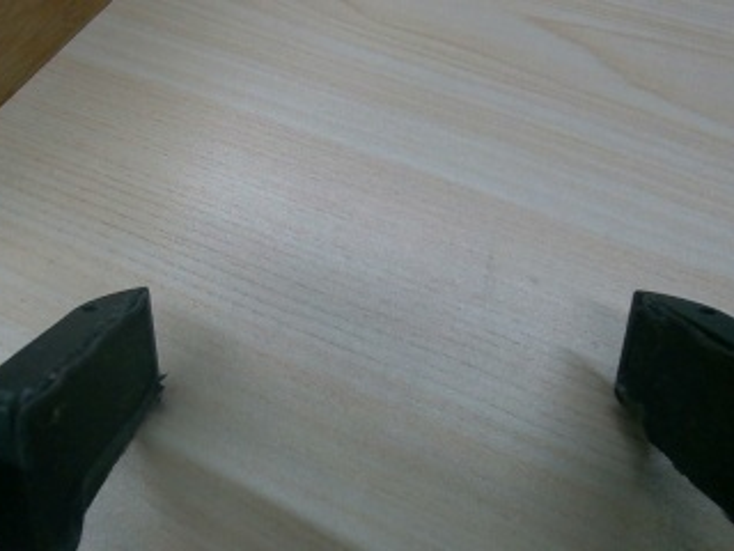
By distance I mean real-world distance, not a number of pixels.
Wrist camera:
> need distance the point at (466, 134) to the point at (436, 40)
37 millimetres
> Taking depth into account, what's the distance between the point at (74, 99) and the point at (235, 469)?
110 millimetres
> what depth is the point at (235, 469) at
94 millimetres
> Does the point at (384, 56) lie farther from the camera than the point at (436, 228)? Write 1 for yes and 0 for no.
1
